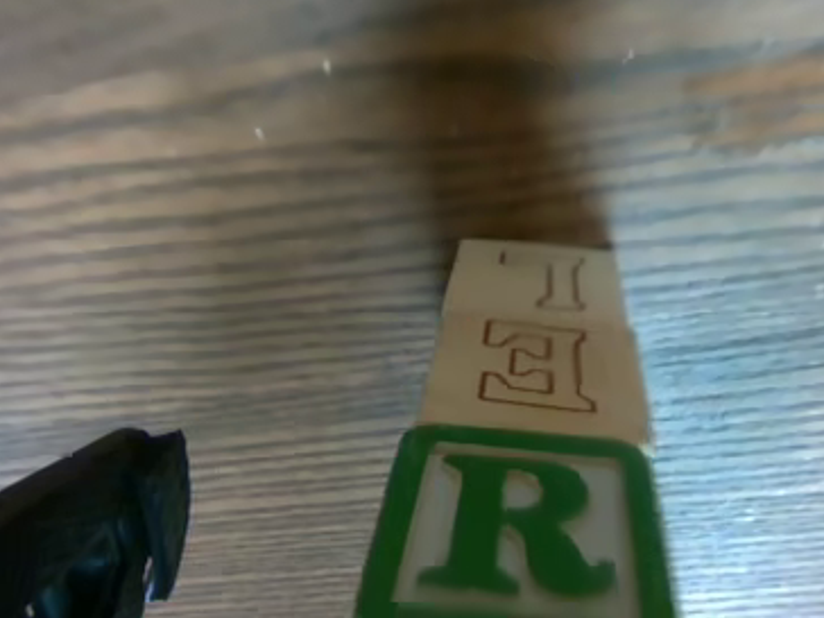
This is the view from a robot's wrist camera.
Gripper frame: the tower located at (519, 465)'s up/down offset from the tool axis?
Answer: Up: 0.010 metres.
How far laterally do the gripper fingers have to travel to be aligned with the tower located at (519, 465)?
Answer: Right: 0.002 metres.
